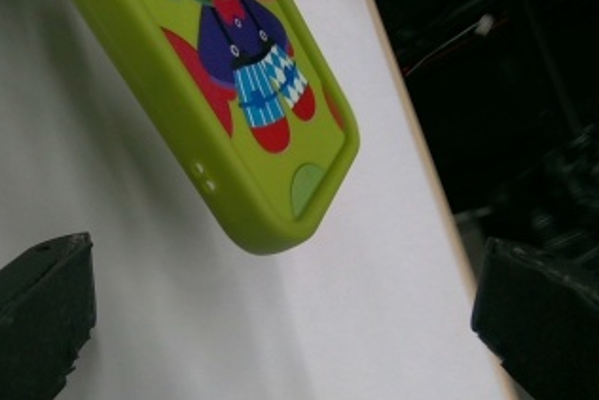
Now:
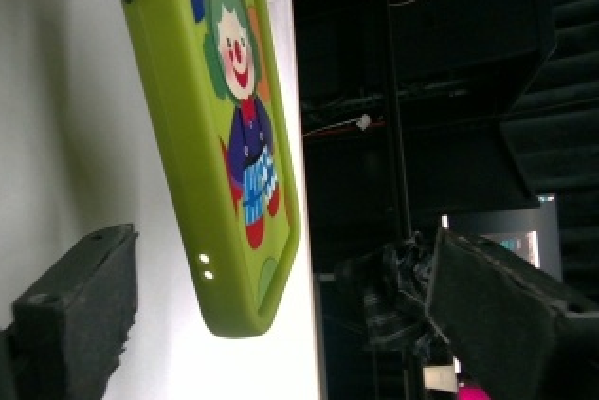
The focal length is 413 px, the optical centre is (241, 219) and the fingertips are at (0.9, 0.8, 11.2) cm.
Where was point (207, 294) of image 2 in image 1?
[219, 207]
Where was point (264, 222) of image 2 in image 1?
[288, 125]
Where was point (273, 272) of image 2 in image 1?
[320, 178]
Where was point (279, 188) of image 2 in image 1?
[313, 91]
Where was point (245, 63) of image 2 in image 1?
out of view
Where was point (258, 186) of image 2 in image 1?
[268, 88]
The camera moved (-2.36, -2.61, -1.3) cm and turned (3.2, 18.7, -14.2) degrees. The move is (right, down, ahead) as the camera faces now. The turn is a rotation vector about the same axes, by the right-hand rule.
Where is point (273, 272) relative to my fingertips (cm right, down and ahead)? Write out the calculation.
Match in image 1: (320, 178)
Lens distortion: small
Corrected for the turn = (320, 178) rotated by (-3.2, -18.7, 14.2) degrees = (190, 205)
Parallax in x = 190 - 273 = -83 px
Pixels from centre = 190 - 241 = -51 px
Depth = (focal length * move right - pixels from centre * move ahead) / parallax = (413 * (-2.36) - (-51) * (-1.3)) / (-83) = (-974.68 - 66.3) / (-83) = -1040.98 / (-83) = 12.5 cm
Right of the camera = (x - centre x) * depth / focal length = (273 - 241) * 12.5 / 413 = 1.0 cm
Down from the camera = (y - centre y) * depth / focal length = (272 - 219) * 12.5 / 413 = 1.6 cm
From the fingertips = (right, down, depth) - fingertips = (1.0, 1.6, 12.5) - (0.9, 0.8, 11.2) = (0.1, 0.8, 1.3) cm
Between the fingers? maybe
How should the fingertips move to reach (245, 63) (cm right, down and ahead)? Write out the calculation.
Match in image 1: out of view, so can't triangulate
Depth by eye: about 12.5 cm
Right of the camera = (x - centre x) * depth / focal length = (245 - 241) * 12.5 / 413 = 0.1 cm
Down from the camera = (y - centre y) * depth / focal length = (63 - 219) * 12.5 / 413 = -4.7 cm
From the fingertips = (right, down, depth) - fingertips = (0.1, -4.7, 12.5) - (0.9, 0.8, 11.2) = (-0.8, -5.5, 1.3) cm
Between the fingers? no
